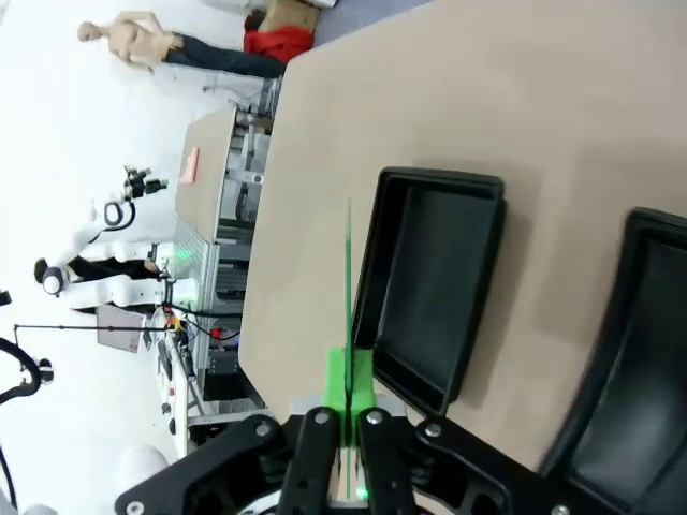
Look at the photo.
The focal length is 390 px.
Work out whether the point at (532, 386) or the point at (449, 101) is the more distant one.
The point at (449, 101).
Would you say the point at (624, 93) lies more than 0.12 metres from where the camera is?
Yes.
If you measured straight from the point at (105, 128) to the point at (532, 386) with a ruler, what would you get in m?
Around 3.20 metres.
